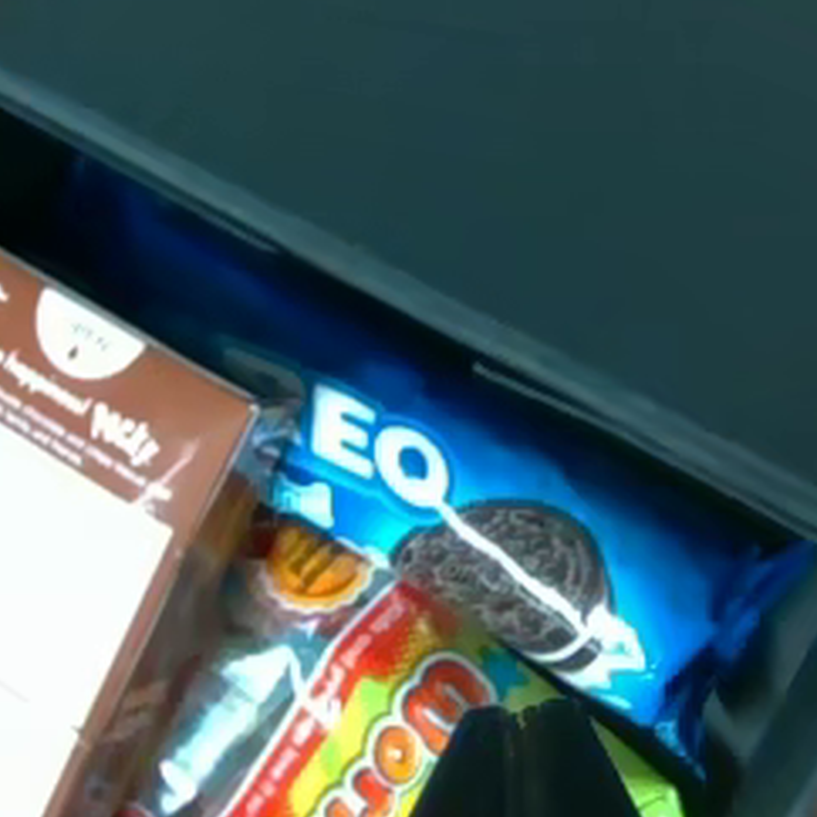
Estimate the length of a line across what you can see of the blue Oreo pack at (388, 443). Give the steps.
Physical size ≈ 17.2 cm
Edges: (39, 240), (742, 650)
Size in pixels = √((742 - 39)² + (650 - 240)²) = 814 px
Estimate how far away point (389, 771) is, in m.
0.221
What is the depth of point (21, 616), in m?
0.212
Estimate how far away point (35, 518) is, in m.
0.211
